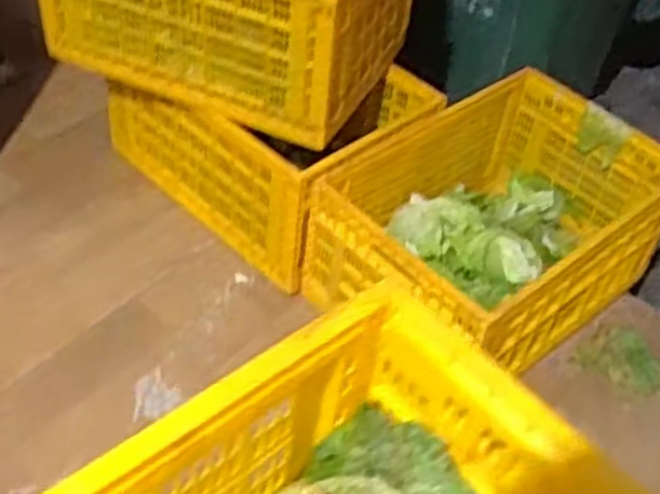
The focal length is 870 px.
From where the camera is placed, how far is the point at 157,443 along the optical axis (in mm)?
414

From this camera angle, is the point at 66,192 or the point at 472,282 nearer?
the point at 472,282

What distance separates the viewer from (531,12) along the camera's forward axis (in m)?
1.916

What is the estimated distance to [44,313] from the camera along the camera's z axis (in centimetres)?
152.1

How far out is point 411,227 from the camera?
4.974ft

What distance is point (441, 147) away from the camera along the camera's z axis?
160.7 centimetres

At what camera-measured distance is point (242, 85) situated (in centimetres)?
142.5

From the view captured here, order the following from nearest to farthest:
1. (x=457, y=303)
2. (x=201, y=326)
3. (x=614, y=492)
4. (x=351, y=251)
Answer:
(x=614, y=492) → (x=457, y=303) → (x=351, y=251) → (x=201, y=326)

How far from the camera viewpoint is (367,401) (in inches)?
21.48

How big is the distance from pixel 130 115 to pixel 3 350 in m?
0.521

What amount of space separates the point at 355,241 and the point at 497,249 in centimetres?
27.4

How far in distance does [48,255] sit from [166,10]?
1.771 ft

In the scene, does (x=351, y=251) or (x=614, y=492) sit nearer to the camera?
(x=614, y=492)

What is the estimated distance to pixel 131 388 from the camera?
4.672ft

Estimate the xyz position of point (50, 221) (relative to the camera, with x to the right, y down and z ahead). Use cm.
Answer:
(-55.5, -5.0, 169.6)

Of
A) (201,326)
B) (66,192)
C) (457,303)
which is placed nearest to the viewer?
(457,303)

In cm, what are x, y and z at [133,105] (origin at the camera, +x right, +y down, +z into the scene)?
(-38.3, -27.7, 167.3)

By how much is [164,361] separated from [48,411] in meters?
0.207

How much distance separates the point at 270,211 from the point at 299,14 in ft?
1.175

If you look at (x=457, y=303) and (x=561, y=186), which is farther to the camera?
(x=561, y=186)

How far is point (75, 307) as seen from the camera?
153.1cm

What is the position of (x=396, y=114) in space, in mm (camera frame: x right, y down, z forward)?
(124, -246, 1618)

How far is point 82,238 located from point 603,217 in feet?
3.191
